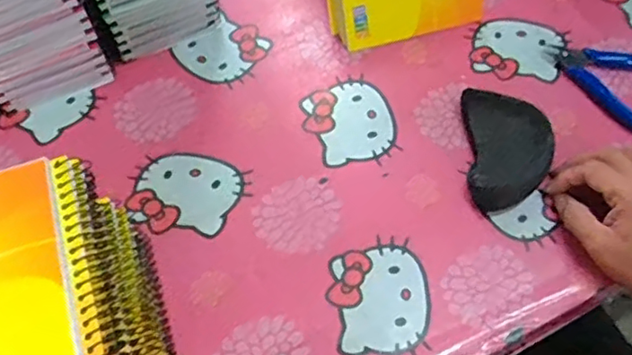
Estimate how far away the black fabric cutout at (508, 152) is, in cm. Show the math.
Endpoints: (485, 90), (485, 216)
True size: about 10.1 cm
Size in the image = 216 - 90 = 126 px
Focal length: about 590 px
Distance from the camera = focal length * true size / size in the image = 590 * 10.1 / 126 = 47.3 cm
